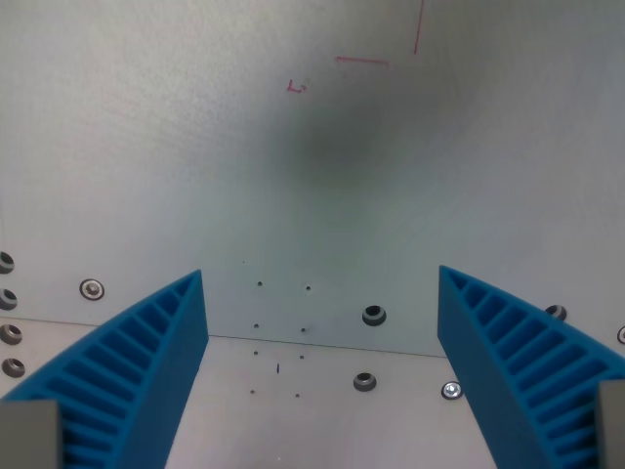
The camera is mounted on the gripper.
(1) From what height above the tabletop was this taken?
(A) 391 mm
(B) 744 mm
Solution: A
